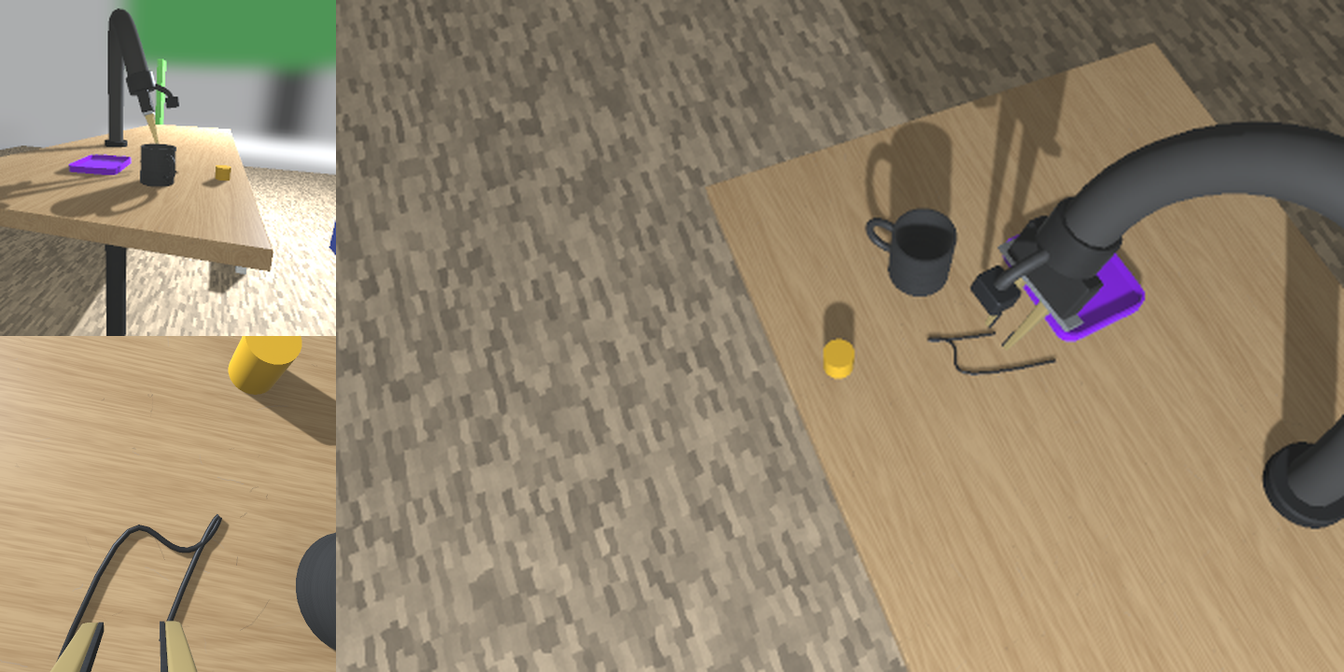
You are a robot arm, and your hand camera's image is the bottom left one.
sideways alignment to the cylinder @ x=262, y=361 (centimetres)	7 right
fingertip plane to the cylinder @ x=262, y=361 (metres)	0.06
